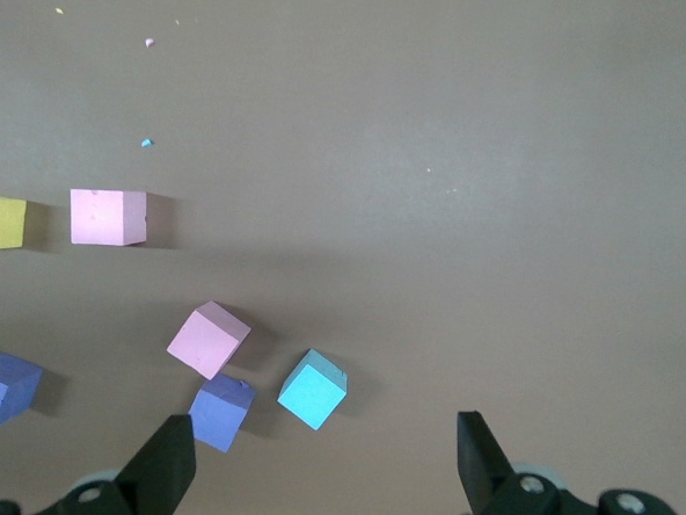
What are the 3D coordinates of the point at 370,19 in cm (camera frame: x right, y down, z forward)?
(3.3, -28.6, 53.3)

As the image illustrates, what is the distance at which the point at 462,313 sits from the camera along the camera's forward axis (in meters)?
0.568

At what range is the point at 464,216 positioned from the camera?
55.5cm

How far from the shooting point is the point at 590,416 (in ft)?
1.894

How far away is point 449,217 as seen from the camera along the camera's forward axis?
21.88 inches

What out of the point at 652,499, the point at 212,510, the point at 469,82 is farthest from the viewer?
the point at 212,510

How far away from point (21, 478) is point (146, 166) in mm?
451

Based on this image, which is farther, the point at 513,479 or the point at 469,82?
the point at 469,82

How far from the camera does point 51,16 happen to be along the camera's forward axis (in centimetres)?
54.4

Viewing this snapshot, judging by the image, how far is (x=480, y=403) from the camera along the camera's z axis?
22.85 inches

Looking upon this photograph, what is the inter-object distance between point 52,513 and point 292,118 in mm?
501

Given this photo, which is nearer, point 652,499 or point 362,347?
point 652,499

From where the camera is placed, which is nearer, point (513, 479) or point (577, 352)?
point (513, 479)

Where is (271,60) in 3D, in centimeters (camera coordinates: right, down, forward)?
(-8.6, -23.8, 54.2)

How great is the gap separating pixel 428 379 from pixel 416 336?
60 mm

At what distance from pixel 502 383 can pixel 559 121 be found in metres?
0.338

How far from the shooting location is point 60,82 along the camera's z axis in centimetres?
55.2

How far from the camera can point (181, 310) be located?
22.82 inches

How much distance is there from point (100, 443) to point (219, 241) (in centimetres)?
31.7

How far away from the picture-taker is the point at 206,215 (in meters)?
0.565

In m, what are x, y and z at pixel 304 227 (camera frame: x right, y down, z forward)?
(-0.048, -0.037, 0.563)

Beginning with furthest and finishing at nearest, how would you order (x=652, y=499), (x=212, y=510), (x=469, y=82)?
1. (x=212, y=510)
2. (x=469, y=82)
3. (x=652, y=499)

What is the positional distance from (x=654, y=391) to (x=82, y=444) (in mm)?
757
